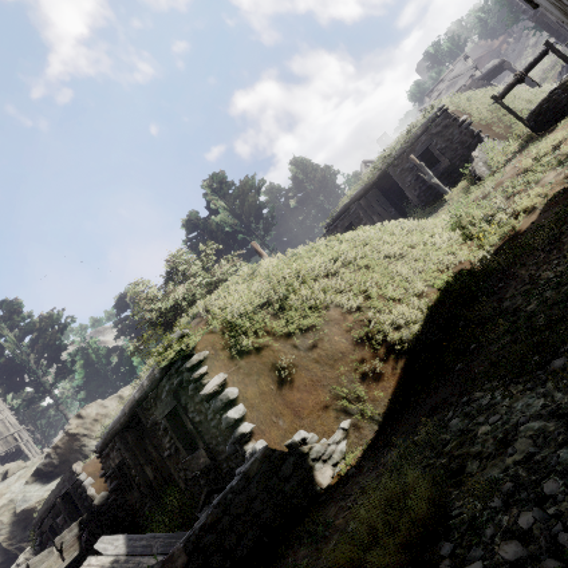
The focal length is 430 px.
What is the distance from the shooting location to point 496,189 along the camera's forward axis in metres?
11.9

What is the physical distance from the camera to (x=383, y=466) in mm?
5165

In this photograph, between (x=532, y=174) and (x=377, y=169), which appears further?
(x=377, y=169)

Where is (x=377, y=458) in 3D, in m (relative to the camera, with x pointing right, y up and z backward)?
(1.15, -2.14, -5.44)

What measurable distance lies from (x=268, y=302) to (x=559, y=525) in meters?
5.62

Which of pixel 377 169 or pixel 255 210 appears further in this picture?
pixel 255 210

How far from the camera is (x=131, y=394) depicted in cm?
1027

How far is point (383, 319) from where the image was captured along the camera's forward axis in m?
7.58

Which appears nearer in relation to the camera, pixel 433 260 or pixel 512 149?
pixel 433 260

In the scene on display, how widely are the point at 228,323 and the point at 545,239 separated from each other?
5529mm

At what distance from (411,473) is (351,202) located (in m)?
17.9

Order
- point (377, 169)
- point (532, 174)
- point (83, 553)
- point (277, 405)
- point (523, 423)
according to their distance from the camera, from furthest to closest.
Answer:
point (377, 169), point (83, 553), point (532, 174), point (277, 405), point (523, 423)

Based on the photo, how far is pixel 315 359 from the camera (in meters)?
7.06

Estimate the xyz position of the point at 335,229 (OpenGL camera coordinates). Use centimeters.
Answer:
(271, 290, -2233)

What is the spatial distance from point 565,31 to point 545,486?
122 ft

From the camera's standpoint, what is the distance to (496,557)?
2.83 m

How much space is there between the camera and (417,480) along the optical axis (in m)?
4.02

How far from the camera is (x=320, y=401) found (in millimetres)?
6631

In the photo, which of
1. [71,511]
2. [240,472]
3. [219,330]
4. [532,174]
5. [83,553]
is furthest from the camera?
[71,511]

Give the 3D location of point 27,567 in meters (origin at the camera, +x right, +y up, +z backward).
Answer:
(-6.07, -6.66, -10.63)

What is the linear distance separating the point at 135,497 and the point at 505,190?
1246 cm

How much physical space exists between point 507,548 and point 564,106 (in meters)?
13.4

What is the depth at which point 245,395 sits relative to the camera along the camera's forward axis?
6.57 m
